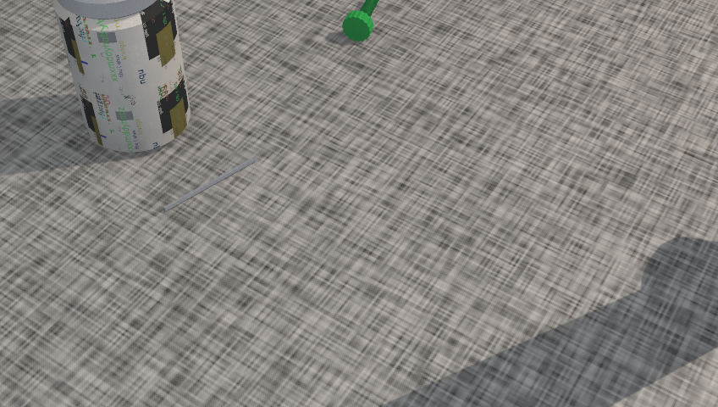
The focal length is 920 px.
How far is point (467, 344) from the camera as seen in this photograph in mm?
551

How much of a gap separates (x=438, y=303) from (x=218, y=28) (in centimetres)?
32.0

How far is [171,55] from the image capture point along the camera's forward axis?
0.612 m

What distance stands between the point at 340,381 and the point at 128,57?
245 millimetres

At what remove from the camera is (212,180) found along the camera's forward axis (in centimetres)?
63.3

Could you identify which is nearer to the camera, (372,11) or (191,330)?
(191,330)

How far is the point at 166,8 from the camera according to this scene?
1.928 ft

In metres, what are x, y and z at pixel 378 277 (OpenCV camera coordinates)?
(0.013, 0.047, 0.584)

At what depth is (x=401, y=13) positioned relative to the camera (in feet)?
2.530

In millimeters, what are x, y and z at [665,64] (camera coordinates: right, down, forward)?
(244, -111, 733)

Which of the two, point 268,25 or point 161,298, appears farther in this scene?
point 268,25

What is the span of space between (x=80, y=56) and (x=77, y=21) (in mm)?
27

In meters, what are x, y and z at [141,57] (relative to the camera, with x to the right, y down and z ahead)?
(-0.140, -0.094, 0.591)

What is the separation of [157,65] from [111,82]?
0.103 ft

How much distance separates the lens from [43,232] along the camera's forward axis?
1.978 feet

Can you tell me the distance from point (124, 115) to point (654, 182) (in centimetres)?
36.9

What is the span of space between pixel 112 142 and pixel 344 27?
0.696ft

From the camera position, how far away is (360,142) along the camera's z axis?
0.667 meters

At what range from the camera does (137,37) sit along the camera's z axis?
0.579 metres

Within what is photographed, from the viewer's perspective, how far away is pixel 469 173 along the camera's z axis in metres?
0.648
